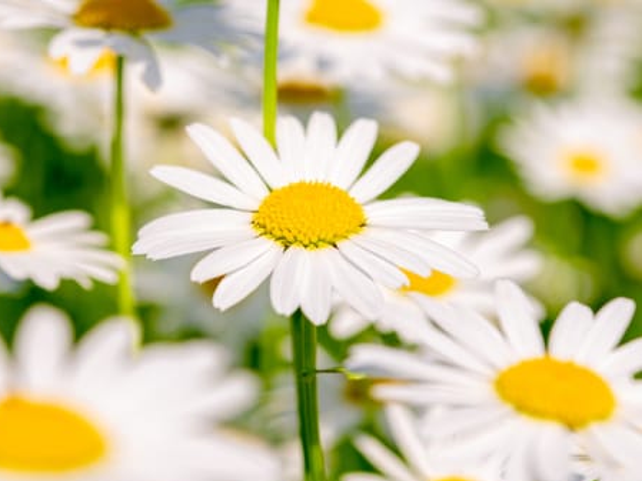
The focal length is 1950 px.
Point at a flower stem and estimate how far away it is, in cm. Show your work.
Pixel: (122, 199)
Edge pixels: (116, 59), (125, 313)
Apparent size = sqrt((125 - 116)**2 + (313 - 59)**2) = 254 px
Physical size ~ 4.8 cm
Depth = focal length * physical size / apparent size = 1950 * 4.8 / 254 = 36.9 cm
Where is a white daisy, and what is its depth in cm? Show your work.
Pixel: (305, 219)
Edge pixels: (147, 224), (485, 227)
Apparent size = sqrt((485 - 147)**2 + (227 - 224)**2) = 338 px
Physical size ~ 5.5 cm
Depth = focal length * physical size / apparent size = 1950 * 5.5 / 338 = 31.7 cm
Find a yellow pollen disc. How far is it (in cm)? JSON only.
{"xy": [35, 438], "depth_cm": 25.2}
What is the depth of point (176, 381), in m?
0.259
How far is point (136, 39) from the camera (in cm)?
37.7
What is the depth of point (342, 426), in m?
0.397
